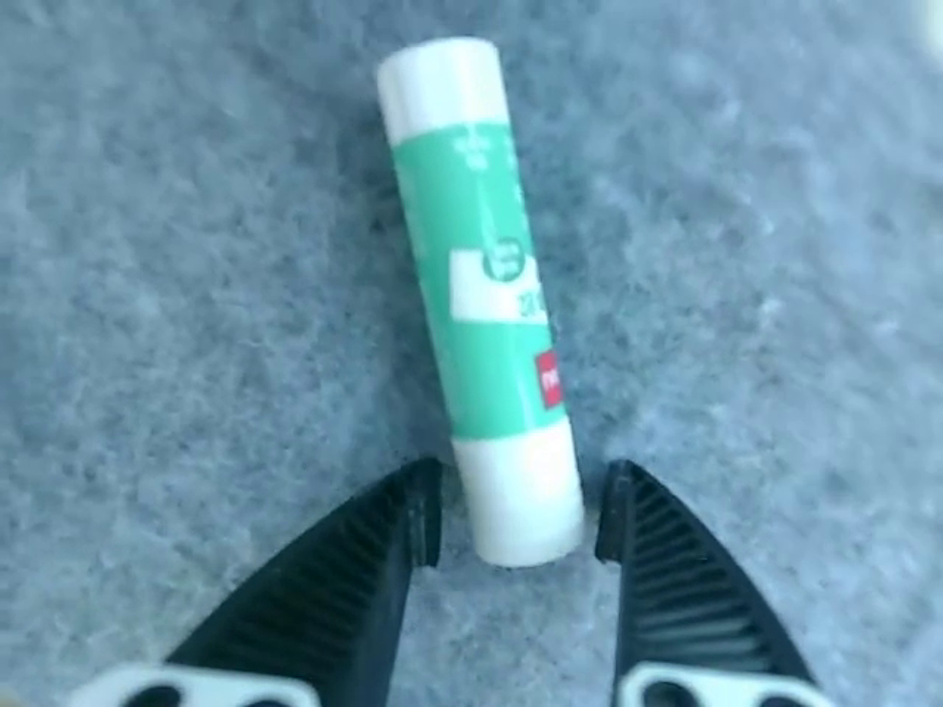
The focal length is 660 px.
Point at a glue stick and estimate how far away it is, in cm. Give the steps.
Position in the image: (444, 102)
Edges: (432, 42), (534, 564)
Span in pixels = √((534 - 432)² + (564 - 42)²) = 532 px
Real span ≈ 8.4 cm
Depth = focal length × real span / span in pixels = 660 × 8.4 / 532 = 10.4 cm
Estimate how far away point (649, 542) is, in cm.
10.0
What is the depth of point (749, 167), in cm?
11.5
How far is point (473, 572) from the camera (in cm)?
12.8
